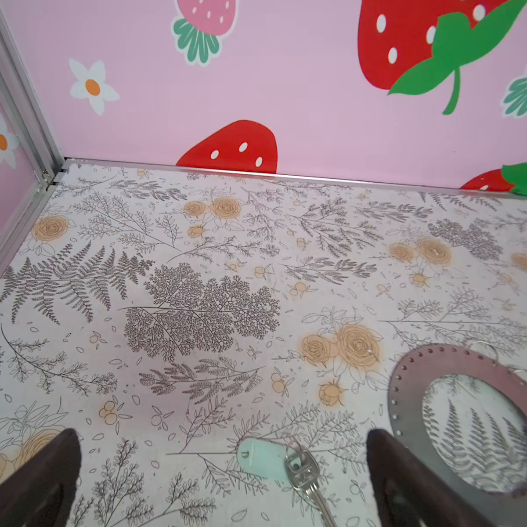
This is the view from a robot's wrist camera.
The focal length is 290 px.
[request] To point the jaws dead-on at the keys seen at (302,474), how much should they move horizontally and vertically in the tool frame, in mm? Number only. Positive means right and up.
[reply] [+59, -135]
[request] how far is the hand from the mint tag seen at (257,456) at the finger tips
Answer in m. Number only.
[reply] 0.156
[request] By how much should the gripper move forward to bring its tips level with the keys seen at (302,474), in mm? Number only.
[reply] 73
